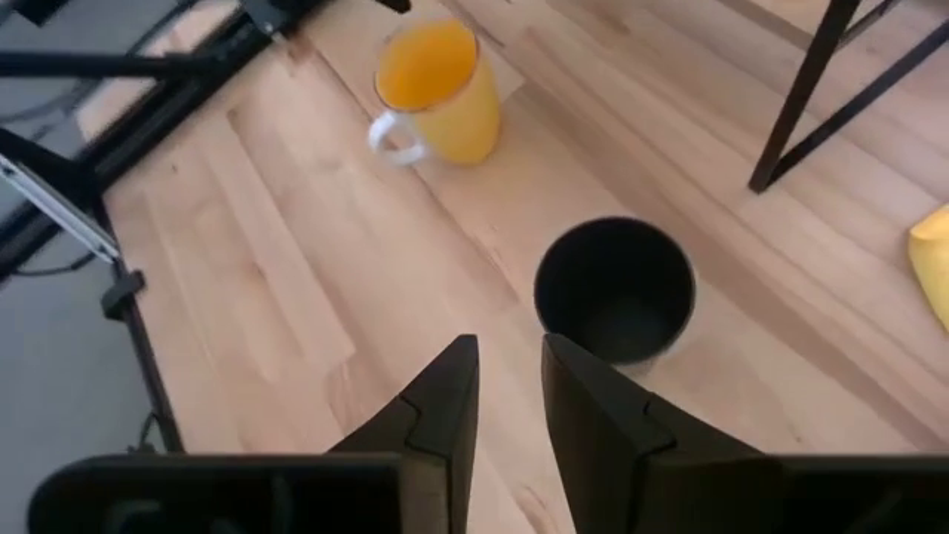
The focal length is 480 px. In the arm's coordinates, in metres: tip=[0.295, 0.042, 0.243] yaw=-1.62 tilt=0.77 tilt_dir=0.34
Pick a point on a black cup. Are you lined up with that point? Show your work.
Black cup: pixel (614, 284)
Going straight down, the gripper lands at: (610, 413)
Gap right in the picture ≈ 0.014 m
Gap up in the picture ≈ 0.083 m
Picture right, in the arm's axes = (cos(yaw), sin(yaw)) = (cos(-1.62), sin(-1.62)) = (-0.049, -0.999)
Picture up, in the arm's axes = (-sin(yaw), cos(yaw)) = (0.999, -0.049)
Move = gap right · picture right + gap up · picture up = 0.014 · (-0.049, -0.999) + 0.083 · (0.999, -0.049) = (0.082, -0.018) m
Goal = tip + move = (0.295, 0.042) + (0.082, -0.018) = (0.377, 0.024) m
Length of the move = √(0.082² + (-0.018)²) = 0.084 m
Lined up (within 0.02 m)? 0.084 ≥ 0.02, so no
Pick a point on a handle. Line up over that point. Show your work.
Handle: pixel (404, 156)
Going straight down, the gripper lands at: (610, 413)
Gap right in the picture ≈ -0.167 m
Gap up in the picture ≈ 0.239 m
Picture right, in the arm's axes = (cos(yaw), sin(yaw)) = (cos(-1.62), sin(-1.62)) = (-0.049, -0.999)
Picture up, in the arm's axes = (-sin(yaw), cos(yaw)) = (0.999, -0.049)
Move = gap right · picture right + gap up · picture up = -0.167 · (-0.049, -0.999) + 0.239 · (0.999, -0.049) = (0.247, 0.155) m
Goal = tip + move = (0.295, 0.042) + (0.247, 0.155) = (0.542, 0.197) m
Length of the move = √(0.247² + 0.155²) = 0.292 m
Already lined up (within 0.02 m)? 0.292 ≥ 0.02, so no
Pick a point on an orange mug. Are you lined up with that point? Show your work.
Orange mug: pixel (463, 126)
Going straight down, the gripper lands at: (610, 413)
Gap right in the picture ≈ -0.088 m
Gap up in the picture ≈ 0.222 m
Picture right, in the arm's axes = (cos(yaw), sin(yaw)) = (cos(-1.62), sin(-1.62)) = (-0.049, -0.999)
Picture up, in the arm's axes = (-sin(yaw), cos(yaw)) = (0.999, -0.049)
Move = gap right · picture right + gap up · picture up = -0.088 · (-0.049, -0.999) + 0.222 · (0.999, -0.049) = (0.226, 0.077) m
Goal = tip + move = (0.295, 0.042) + (0.226, 0.077) = (0.521, 0.119) m
Length of the move = √(0.226² + 0.077²) = 0.239 m
Lined up (within 0.02 m)? 0.239 ≥ 0.02, so no
